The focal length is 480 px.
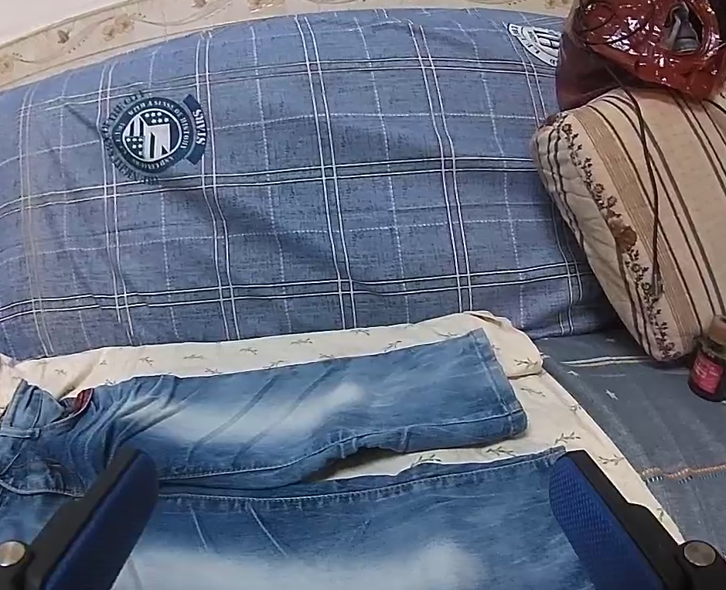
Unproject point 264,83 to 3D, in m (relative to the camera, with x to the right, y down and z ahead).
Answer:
(-0.134, -0.295, 0.603)

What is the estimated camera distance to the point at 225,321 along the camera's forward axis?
0.61 meters

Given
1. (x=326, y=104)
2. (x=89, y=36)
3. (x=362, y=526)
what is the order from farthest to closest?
1. (x=89, y=36)
2. (x=326, y=104)
3. (x=362, y=526)

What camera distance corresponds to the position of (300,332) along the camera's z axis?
2.032ft

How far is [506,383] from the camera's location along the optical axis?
44.1 centimetres

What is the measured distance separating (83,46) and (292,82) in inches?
21.09

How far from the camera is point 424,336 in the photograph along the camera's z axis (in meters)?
0.57

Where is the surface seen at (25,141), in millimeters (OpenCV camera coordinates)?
(-521, -244, 575)

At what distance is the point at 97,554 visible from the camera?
7.1 cm

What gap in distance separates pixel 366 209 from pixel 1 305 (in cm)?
57.5

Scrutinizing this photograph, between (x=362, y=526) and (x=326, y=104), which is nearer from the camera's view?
(x=362, y=526)

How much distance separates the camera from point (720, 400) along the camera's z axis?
0.43 meters

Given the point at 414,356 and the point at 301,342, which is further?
the point at 301,342

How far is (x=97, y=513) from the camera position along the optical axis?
7.5cm

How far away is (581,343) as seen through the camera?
1.940 feet

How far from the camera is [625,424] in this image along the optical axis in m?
0.41

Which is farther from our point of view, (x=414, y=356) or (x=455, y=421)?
(x=414, y=356)

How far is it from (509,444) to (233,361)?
1.127 ft

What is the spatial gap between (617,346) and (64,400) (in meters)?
0.72

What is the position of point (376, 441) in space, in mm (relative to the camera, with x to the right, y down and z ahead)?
(12, 122, 383)

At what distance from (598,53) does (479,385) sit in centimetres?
43.1

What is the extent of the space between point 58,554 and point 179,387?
0.47 meters

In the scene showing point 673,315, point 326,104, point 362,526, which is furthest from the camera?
point 326,104
